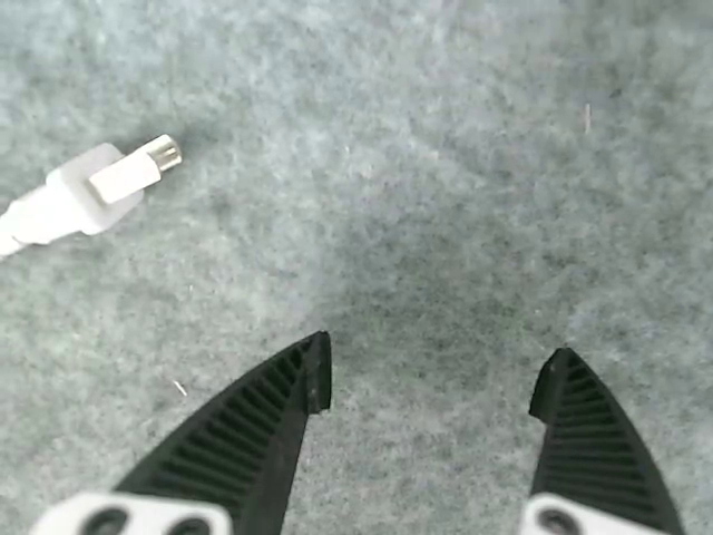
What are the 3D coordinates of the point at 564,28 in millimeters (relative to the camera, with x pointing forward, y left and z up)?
(118, -46, 56)

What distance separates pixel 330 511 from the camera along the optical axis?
141 millimetres

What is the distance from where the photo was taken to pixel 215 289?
0.127 metres

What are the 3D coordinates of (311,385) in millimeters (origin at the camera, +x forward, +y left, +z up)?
(112, 12, -26)

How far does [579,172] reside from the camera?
4.93 inches

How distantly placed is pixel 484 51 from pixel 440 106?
0.62 inches

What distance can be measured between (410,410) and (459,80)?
0.085m

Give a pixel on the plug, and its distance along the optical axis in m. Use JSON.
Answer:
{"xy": [95, 192], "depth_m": 0.110}

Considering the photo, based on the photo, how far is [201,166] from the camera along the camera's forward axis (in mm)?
121

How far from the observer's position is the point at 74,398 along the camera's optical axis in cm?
13.2

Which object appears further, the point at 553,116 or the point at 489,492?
the point at 489,492

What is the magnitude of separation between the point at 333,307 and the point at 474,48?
71 millimetres

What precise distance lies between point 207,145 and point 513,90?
0.074 meters

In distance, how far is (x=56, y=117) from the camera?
0.117 meters

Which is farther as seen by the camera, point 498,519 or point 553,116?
point 498,519

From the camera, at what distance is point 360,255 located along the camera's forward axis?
0.127 meters

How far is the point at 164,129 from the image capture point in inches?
4.68
